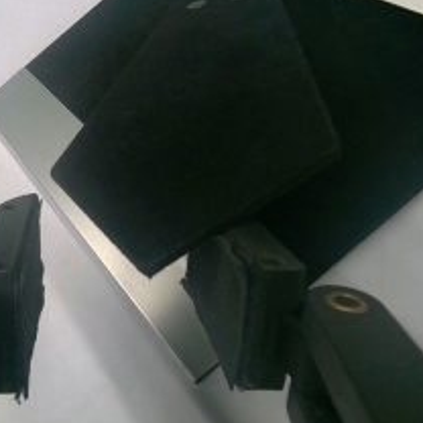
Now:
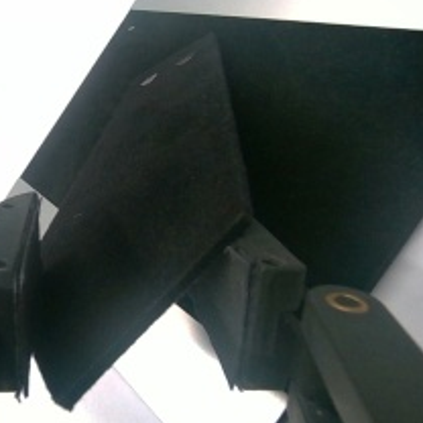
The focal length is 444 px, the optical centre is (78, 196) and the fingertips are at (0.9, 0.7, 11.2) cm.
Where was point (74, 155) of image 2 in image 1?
[93, 60]
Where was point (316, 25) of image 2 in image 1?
[373, 0]
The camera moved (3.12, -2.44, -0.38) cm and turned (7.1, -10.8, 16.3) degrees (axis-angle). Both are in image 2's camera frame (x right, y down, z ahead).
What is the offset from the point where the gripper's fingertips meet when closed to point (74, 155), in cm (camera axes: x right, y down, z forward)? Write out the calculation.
In image 1: (93, 60)
Lens distortion: small
With the camera's turn undone = (93, 60) rotated by (-7.1, 10.8, -16.3) degrees = (145, 105)
Parallax in x = 145 − 74 = 71 px
Pixels from centre = 145 − 78 = 67 px
Depth = (focal length × move right − pixels from centre × move ahead) ÷ parallax = (444 × 3.12 − 67 × (-0.38)) ÷ 71 = (1385.28 − (-25.46)) ÷ 71 = 1410.74 ÷ 71 = 19.9 cm
Right of the camera = (x − centre x) × depth ÷ focal length = (74 − 78) × 19.9 ÷ 444 = -0.2 cm
Down from the camera = (y − centre y) × depth ÷ focal length = (155 − 196) × 19.9 ÷ 444 = -1.8 cm
From the fingertips = (right, down, depth) − fingertips = (-0.2, -1.8, 19.9) − (0.9, 0.7, 11.2) = (-1.1, -2.5, 8.7) cm
Between the fingers? no
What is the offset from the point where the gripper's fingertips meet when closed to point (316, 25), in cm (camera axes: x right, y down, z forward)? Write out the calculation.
In image 1: (373, 0)
Lens distortion: small
With the camera's turn undone = (373, 0) rotated by (-7.1, 10.8, -16.3) degrees = (417, -52)
Parallax in x = 417 − 316 = 101 px
Pixels from centre = 417 − 78 = 339 px
Depth = (focal length × move right − pixels from centre × move ahead) ÷ parallax = (444 × 3.12 − 339 × (-0.38)) ÷ 101 = (1385.28 − (-128.82)) ÷ 101 = 1514.1 ÷ 101 = 15.0 cm
Right of the camera = (x − centre x) × depth ÷ focal length = (316 − 78) × 15.0 ÷ 444 = 8.0 cm
Down from the camera = (y − centre y) × depth ÷ focal length = (25 − 196) × 15.0 ÷ 444 = -5.8 cm
From the fingertips = (right, down, depth) − fingertips = (8.0, -5.8, 15.0) − (0.9, 0.7, 11.2) = (7.1, -6.5, 3.8) cm
Between the fingers? no
